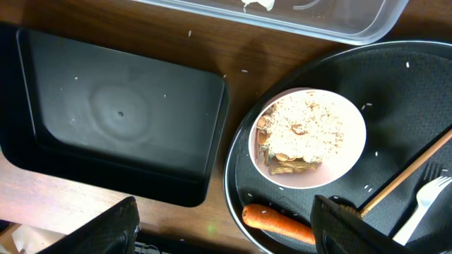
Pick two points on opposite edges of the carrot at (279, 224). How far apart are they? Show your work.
True size: about 2.7 cm
Endpoints: (277, 232), (282, 214)
Size in pixels = sqrt((282 - 277)^2 + (232 - 214)^2) = 19 px
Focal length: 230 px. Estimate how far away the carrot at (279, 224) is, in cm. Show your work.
Depth = focal length * true size / size in pixels = 230 * 2.7 / 19 = 32.7 cm
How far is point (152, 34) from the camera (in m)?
0.253
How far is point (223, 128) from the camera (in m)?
0.296
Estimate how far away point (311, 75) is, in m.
0.254
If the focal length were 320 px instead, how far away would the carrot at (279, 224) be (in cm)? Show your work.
Depth = focal length * true size / size in pixels = 320 * 2.7 / 19 = 45.5 cm
